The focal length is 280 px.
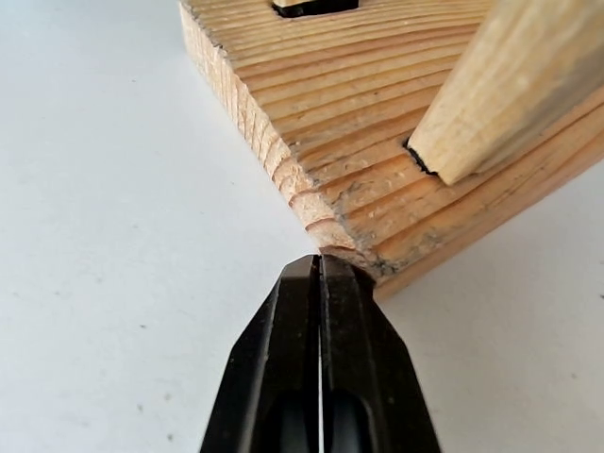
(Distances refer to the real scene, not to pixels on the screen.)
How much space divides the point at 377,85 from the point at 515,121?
0.059m

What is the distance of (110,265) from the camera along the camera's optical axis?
10.4 centimetres

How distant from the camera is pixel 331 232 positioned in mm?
91

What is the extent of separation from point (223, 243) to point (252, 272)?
0.017 meters

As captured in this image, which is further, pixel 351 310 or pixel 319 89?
pixel 319 89

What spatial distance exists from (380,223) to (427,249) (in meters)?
0.016

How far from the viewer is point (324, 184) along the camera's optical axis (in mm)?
91

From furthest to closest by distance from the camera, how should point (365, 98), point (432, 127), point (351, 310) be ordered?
point (365, 98) > point (432, 127) > point (351, 310)

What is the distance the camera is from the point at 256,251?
11.4 cm

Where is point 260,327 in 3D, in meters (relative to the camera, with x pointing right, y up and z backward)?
(-0.012, -0.019, -0.065)

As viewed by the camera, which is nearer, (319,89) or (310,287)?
(310,287)

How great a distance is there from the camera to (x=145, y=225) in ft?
0.369

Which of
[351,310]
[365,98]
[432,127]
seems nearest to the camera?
[351,310]

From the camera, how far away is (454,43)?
142 mm

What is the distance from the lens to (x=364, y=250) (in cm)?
8.2

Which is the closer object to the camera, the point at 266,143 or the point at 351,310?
the point at 351,310

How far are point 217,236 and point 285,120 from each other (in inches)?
2.03

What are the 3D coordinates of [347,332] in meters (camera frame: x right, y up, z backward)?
(0.008, -0.019, -0.062)

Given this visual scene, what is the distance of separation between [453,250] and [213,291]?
89 mm

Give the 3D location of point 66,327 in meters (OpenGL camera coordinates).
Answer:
(-0.080, -0.027, -0.094)

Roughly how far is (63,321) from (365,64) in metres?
0.149

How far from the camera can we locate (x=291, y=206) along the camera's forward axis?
114 mm

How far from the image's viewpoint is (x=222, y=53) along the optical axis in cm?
12.1
